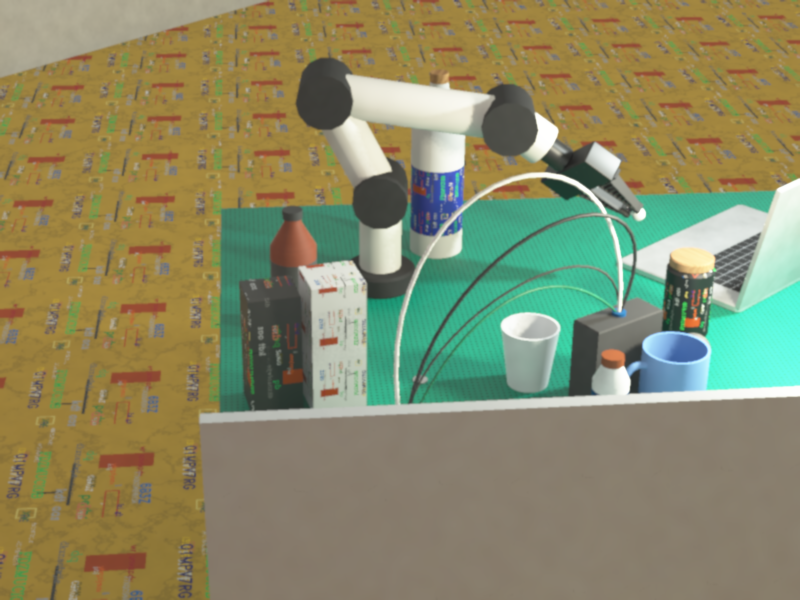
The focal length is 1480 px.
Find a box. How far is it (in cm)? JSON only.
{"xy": [333, 334], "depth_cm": 197.8}
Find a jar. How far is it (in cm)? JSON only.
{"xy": [688, 291], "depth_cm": 217.9}
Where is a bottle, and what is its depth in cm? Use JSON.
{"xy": [436, 185], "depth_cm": 242.2}
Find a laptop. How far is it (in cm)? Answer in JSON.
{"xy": [737, 250], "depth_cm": 249.3}
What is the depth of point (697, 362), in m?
1.96
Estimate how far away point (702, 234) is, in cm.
255.1
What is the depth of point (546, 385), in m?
2.10
